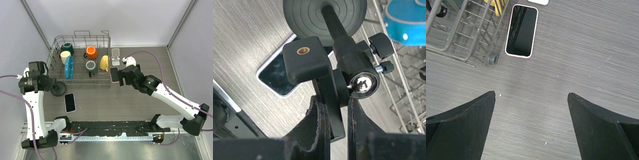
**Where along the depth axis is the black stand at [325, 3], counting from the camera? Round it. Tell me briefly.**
The black stand at [325, 3] sits 28 centimetres from the camera.

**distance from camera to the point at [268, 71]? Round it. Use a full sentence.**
Seen from the camera, the point at [268, 71] lies at a depth of 39 centimetres.

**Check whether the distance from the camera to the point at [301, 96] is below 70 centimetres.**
yes

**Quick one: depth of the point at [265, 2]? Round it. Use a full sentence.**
In camera coordinates, the point at [265, 2] has a depth of 36 centimetres.

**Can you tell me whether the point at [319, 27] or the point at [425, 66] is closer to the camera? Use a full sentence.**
Between the point at [319, 27] and the point at [425, 66], the one more in the foreground is the point at [319, 27].

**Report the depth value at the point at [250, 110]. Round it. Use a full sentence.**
The distance between the lens and the point at [250, 110] is 42 centimetres.

